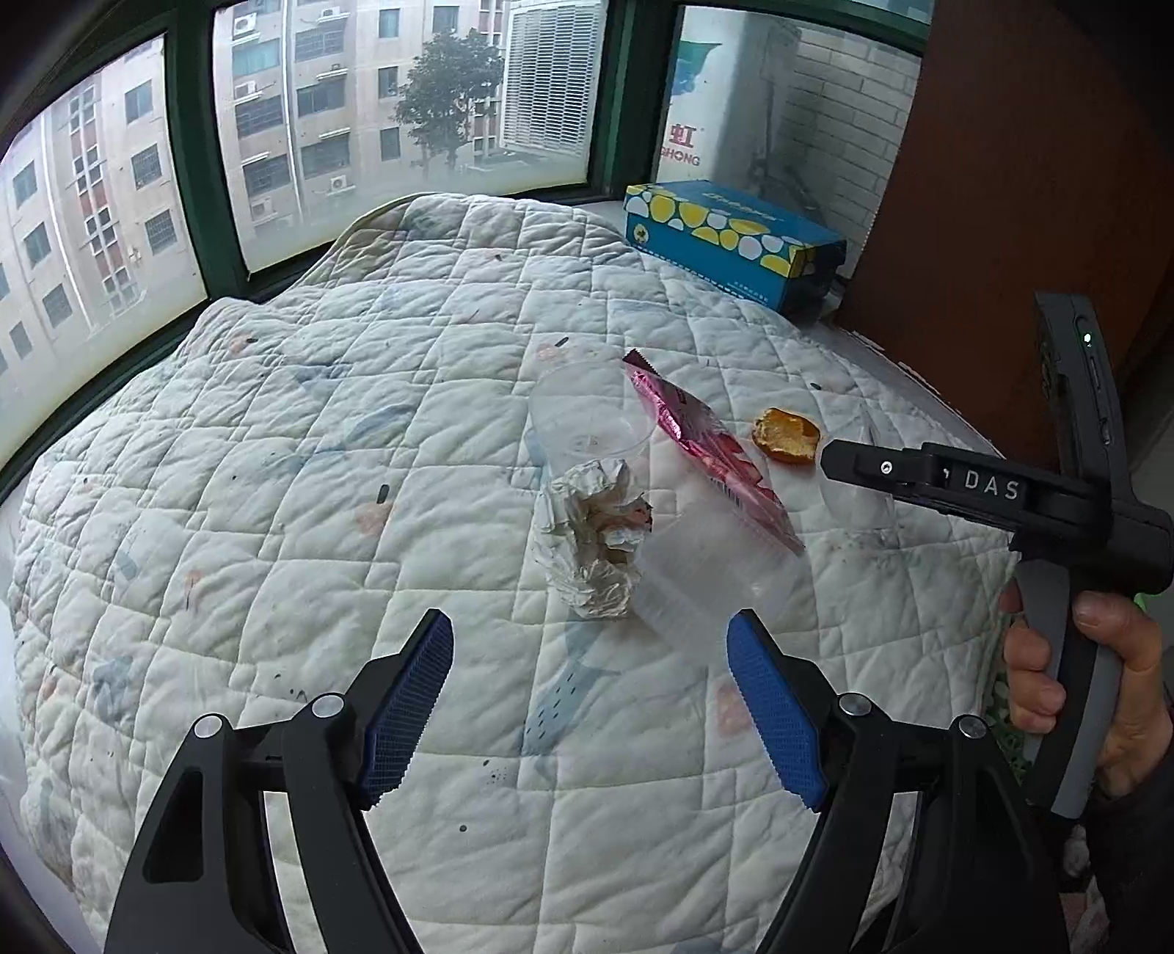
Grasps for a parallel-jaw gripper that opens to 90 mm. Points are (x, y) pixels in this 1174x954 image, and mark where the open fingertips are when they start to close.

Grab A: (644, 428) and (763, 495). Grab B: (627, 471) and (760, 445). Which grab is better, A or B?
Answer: B

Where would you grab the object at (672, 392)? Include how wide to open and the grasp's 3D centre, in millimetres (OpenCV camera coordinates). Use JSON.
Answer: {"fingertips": [[646, 483], [751, 442]], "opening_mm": 78, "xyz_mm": [66, -22, 249]}

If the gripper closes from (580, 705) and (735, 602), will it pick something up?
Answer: No

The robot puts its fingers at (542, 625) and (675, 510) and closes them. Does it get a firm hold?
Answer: Yes

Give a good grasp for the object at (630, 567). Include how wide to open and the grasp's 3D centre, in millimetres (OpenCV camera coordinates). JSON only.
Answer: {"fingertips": [[514, 532], [668, 564]], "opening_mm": 70, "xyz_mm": [2, 22, 198]}

